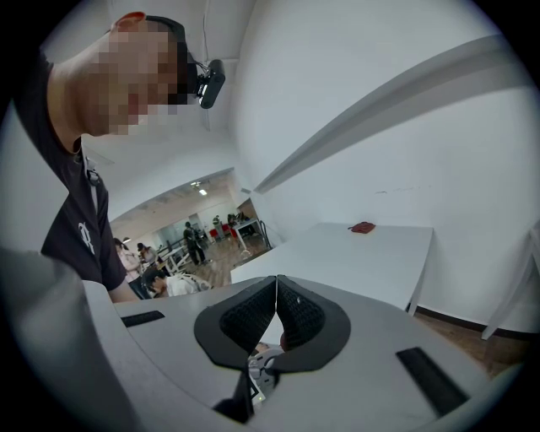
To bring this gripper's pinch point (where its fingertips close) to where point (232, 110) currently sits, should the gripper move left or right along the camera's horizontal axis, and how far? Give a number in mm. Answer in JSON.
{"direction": "left", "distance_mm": 570}

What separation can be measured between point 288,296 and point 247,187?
2324mm

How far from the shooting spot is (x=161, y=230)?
398.5cm

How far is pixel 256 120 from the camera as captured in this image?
1.172m

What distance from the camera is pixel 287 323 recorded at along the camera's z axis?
8.1 centimetres

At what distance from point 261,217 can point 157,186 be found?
200.6 centimetres

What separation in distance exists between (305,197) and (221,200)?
415.2 centimetres

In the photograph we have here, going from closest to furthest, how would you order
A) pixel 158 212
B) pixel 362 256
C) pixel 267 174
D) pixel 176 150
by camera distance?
pixel 362 256
pixel 267 174
pixel 176 150
pixel 158 212

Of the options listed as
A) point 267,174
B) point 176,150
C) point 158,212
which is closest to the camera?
point 267,174

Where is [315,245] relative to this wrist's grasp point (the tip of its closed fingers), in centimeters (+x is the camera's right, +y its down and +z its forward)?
(33.9, 17.5, 80.0)

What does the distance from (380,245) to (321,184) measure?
2.240 ft

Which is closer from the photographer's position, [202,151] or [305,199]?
[305,199]

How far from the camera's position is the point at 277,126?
37.65 inches

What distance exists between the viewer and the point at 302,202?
1416 millimetres

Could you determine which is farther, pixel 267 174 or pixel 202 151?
pixel 202 151

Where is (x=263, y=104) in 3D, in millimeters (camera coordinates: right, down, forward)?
(-70, -1007, 948)

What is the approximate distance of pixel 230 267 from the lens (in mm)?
2754

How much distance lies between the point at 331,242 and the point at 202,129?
2.591 m

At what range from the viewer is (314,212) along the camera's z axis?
4.287 feet

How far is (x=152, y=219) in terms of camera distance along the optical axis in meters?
3.794

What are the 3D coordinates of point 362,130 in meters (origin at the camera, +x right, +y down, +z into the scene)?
(0.514, -0.476, 0.551)

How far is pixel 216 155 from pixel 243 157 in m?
0.523

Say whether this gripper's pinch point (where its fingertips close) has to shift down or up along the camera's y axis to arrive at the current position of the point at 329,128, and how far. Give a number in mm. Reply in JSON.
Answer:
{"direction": "up", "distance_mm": 578}

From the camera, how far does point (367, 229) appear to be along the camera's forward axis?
0.733 m

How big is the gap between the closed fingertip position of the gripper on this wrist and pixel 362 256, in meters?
0.675

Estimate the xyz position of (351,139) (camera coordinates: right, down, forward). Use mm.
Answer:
(490, -459, 639)
